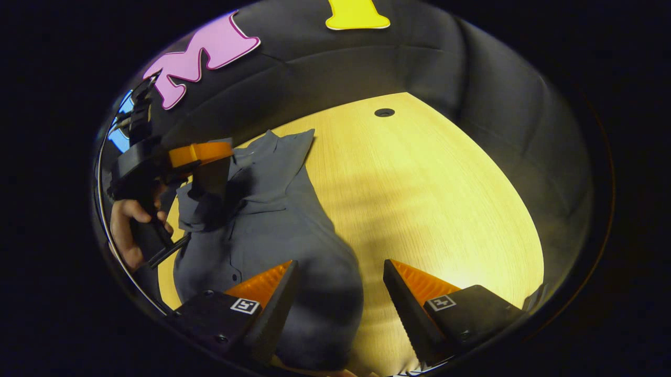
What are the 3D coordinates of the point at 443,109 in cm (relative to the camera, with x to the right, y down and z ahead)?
(37.8, -33.4, 43.8)

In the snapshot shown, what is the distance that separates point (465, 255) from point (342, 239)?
16.8cm

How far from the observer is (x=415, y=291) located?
8.1cm

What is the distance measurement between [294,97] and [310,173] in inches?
11.36

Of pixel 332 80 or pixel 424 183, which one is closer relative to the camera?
pixel 424 183

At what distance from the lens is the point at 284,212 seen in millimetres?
271

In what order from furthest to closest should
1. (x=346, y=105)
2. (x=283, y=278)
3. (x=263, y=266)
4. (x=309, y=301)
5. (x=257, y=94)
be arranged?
(x=346, y=105) > (x=257, y=94) > (x=263, y=266) > (x=309, y=301) > (x=283, y=278)

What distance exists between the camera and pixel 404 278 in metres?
0.10

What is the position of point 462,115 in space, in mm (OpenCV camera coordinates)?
(448, -312, 410)

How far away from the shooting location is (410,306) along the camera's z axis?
69 millimetres

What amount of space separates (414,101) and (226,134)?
61.6cm

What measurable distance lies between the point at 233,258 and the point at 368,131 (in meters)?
0.41

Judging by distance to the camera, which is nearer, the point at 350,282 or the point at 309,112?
the point at 350,282

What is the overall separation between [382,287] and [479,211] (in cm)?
17.5

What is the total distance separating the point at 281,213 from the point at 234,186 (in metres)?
0.20

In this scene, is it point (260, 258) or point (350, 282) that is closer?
point (350, 282)

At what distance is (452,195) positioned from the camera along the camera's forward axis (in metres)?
0.20

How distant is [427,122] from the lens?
0.31 m

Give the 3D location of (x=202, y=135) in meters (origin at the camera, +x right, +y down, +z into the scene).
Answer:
(-0.463, -0.226, 0.412)

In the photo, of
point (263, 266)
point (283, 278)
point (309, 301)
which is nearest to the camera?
point (283, 278)

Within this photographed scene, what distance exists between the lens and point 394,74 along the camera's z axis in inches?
13.81

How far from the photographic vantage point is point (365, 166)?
287 mm

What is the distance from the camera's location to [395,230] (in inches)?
8.01
